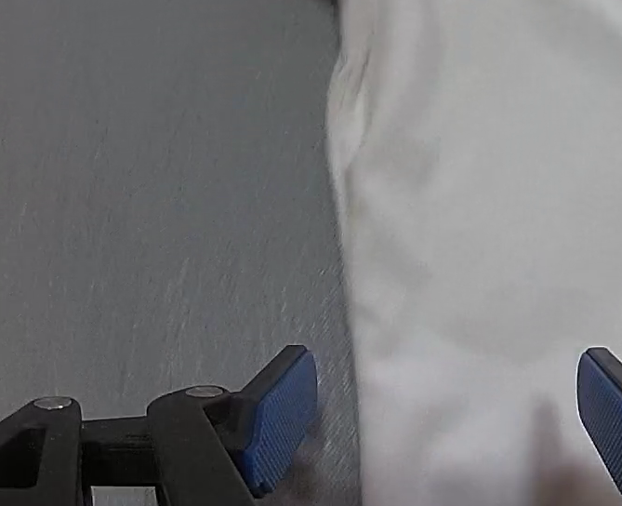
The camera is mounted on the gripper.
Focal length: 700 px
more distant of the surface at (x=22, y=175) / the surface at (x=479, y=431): The surface at (x=22, y=175)
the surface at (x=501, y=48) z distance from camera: 25 centimetres
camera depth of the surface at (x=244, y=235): 23 centimetres
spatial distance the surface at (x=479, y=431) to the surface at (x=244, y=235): 10 centimetres
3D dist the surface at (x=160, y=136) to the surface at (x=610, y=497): 19 centimetres
